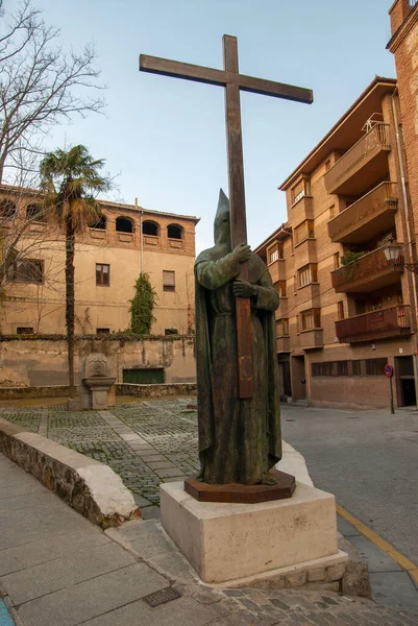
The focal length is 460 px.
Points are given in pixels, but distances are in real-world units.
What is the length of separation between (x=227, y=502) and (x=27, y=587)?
131 centimetres

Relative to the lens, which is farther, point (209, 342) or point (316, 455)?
point (316, 455)

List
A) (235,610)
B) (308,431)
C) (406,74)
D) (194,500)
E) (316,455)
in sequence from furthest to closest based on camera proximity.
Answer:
(406,74) → (308,431) → (316,455) → (194,500) → (235,610)

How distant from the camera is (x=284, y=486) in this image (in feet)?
10.1

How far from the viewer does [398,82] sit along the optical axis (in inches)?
763

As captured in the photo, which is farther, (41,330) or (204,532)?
(41,330)

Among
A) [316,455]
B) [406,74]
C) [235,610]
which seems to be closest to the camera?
[235,610]

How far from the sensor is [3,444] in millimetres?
7594

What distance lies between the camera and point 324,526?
303 centimetres

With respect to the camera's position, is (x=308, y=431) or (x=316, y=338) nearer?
(x=308, y=431)

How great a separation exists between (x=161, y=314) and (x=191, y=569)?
104ft

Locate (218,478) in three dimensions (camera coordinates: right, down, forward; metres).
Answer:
(0.07, 1.15, 3.21)

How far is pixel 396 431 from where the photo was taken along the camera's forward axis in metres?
12.1

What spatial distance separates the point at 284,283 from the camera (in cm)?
3256

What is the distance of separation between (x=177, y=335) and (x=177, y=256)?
779cm

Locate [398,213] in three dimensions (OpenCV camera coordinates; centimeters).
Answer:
(823, -432, 1994)

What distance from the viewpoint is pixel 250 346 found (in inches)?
127

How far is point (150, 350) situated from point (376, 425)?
59.0 feet

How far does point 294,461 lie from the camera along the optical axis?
5316 millimetres

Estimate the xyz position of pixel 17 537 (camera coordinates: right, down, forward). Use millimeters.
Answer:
(-1524, 1785, 3650)

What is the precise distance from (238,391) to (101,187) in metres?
16.0

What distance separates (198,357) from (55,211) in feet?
55.6

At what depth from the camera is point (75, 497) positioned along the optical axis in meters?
4.25
